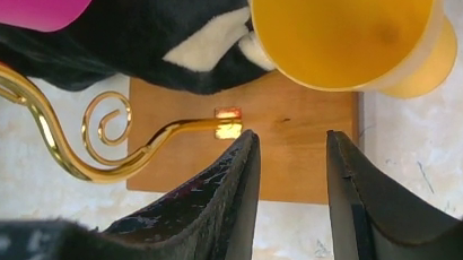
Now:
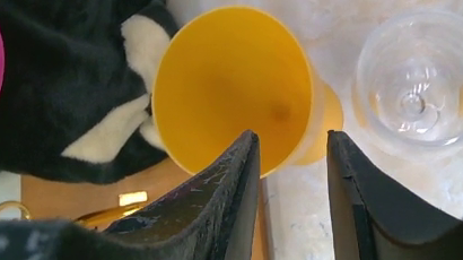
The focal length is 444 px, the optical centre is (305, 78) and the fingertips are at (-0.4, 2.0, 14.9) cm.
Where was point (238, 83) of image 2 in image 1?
out of view
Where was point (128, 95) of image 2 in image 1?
[229, 5]
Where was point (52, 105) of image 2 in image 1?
[156, 7]
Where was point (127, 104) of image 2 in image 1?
[227, 14]
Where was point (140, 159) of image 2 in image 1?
[238, 74]
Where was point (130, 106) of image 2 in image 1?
[230, 17]
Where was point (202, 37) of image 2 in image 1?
out of view
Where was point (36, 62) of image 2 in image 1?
out of view
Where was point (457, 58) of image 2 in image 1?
out of view
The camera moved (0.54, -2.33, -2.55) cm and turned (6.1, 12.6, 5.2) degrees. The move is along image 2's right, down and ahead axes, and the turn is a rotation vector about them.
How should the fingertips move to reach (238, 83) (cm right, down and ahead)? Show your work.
Same point in image 1: out of view, so can't triangulate
Estimated depth ~ 28.0 cm
Right of the camera = (x - centre x) * depth / focal length = (238 - 305) * 28.0 / 444 = -4.2 cm
Down from the camera = (y - centre y) * depth / focal length = (83 - 78) * 28.0 / 444 = 0.3 cm
Offset = (right, down, depth) - fingertips = (-4.2, 0.3, 28.0) - (-0.4, 2.0, 14.9) = (-3.8, -1.7, 13.1) cm
Would the fingertips close on that exact spot? no
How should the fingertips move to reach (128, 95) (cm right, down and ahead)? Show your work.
Same point in image 1: (229, 5)
Lens distortion: small
Corrected for the turn = (229, 5) rotated by (-6.1, -12.6, -5.2) degrees = (120, 62)
Parallax in y = 62 - 95 = -33 px
Pixels from centre = 62 - 78 = -16 px
Depth = (focal length * move down - pixels from centre * move ahead) / parallax = (444 * (-2.33) - (-16) * (-2.55)) / (-33) = (-1034.52 - 40.8) / (-33) = -1075.32 / (-33) = 32.6 cm
Right of the camera ~ -13.2 cm
Down from the camera ~ 1.3 cm
Offset = (right, down, depth) - fingertips = (-13.2, 1.3, 32.6) - (-0.4, 2.0, 14.9) = (-12.8, -0.7, 17.7) cm
Would the fingertips close on that exact spot? no
